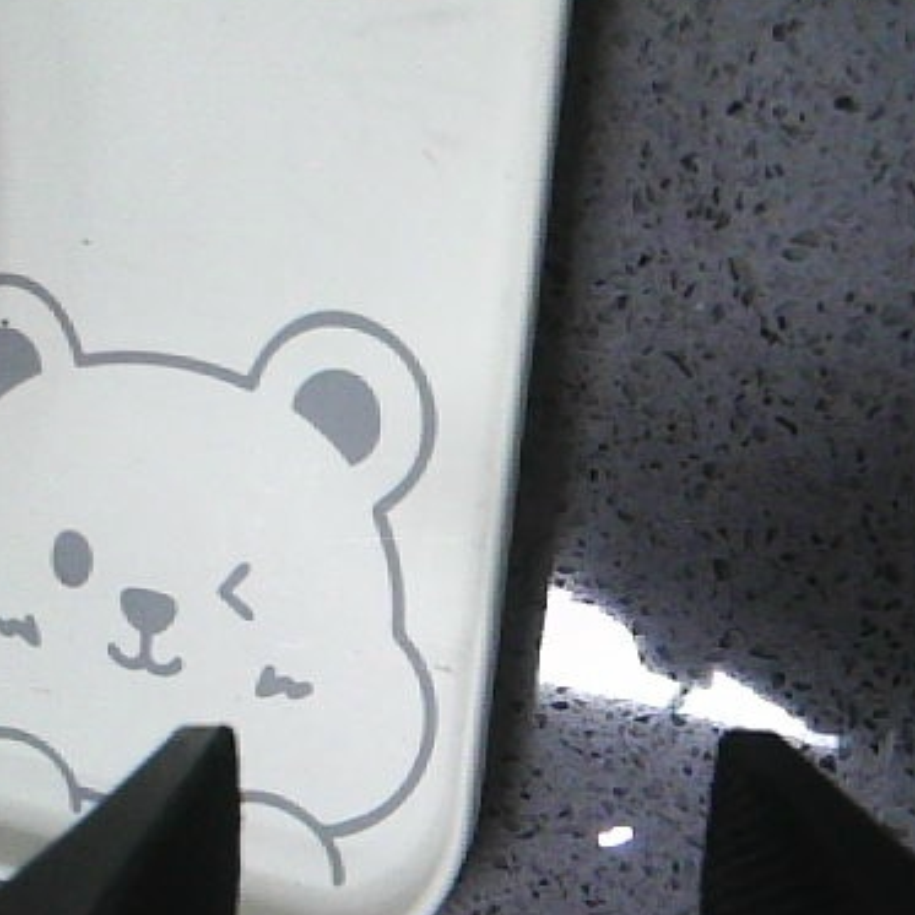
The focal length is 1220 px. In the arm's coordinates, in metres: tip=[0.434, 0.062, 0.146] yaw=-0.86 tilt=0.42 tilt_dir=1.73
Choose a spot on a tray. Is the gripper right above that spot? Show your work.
Tray: at (168, 467)
Going straight down, the gripper lands at: (659, 630)
Error right in the image ~ -0.091 m
Error up in the image ~ 0.022 m
Image right, in the arm's axes = (cos(yaw), sin(yaw)) = (cos(-0.86), sin(-0.86)) = (0.652, -0.758)
Image up, in the arm's axes = (-sin(yaw), cos(yaw)) = (0.758, 0.652)
Move = error right * image right + error up * image up = -0.091 * (0.652, -0.758) + 0.022 * (0.758, 0.652) = (-0.043, 0.083) m
Goal = tip + move = (0.434, 0.062) + (-0.043, 0.083) = (0.391, 0.145) m
Length of the move = sqrt((-0.043)**2 + 0.083**2) = 0.093 m
Lined up (within 0.02 m)? 0.093 >= 0.02, so no
